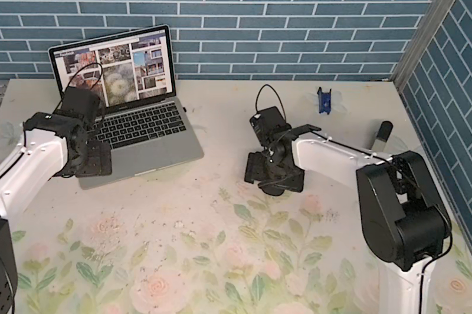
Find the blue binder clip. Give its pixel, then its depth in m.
(325, 98), 1.174 m
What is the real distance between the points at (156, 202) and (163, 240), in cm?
9.2
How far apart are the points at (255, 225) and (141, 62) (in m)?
0.487
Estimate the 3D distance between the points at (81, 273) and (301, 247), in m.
0.465
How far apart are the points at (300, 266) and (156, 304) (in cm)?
30.6
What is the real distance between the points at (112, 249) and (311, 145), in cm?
47.2
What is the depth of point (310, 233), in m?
0.949
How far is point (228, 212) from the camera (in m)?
0.980
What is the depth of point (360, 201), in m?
0.579
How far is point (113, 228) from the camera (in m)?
0.949
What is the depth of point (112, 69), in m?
1.097
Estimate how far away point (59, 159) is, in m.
0.622
